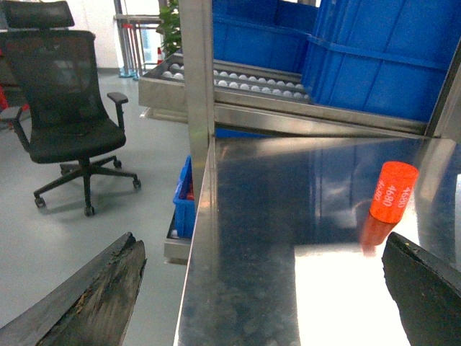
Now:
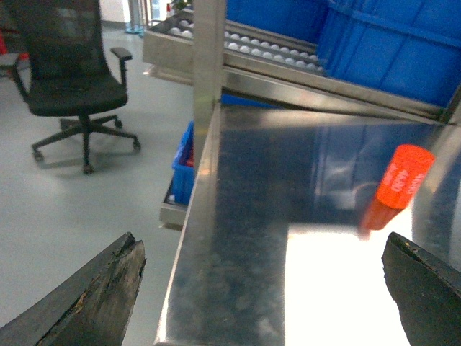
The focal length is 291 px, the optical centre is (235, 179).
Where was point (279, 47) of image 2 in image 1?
[266, 80]
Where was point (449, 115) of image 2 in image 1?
[432, 129]
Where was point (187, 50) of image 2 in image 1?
[180, 91]
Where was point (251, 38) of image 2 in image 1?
[238, 74]
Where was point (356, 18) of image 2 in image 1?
[333, 49]
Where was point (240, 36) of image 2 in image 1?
[228, 73]
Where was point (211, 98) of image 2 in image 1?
[205, 133]
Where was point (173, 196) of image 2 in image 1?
[175, 231]
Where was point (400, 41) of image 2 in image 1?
[376, 66]
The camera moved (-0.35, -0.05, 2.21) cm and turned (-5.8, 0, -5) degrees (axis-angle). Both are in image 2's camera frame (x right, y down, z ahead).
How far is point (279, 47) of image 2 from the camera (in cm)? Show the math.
Match in image 1: (266, 80)
Lens distortion: small
Without the rotation = (266, 80) rotated by (5.8, 0, 5) degrees = (277, 49)
Disparity in x = 277 − 279 = -2 px, too small to triangulate
Depth ≈ 106.2 cm
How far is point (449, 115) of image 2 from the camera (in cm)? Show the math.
Match in image 1: (432, 129)
Lens distortion: small
Without the rotation = (432, 129) rotated by (5.8, 0, 5) degrees = (441, 116)
Disparity in x = 441 − 449 = -8 px, too small to triangulate
Depth ≈ 70.7 cm
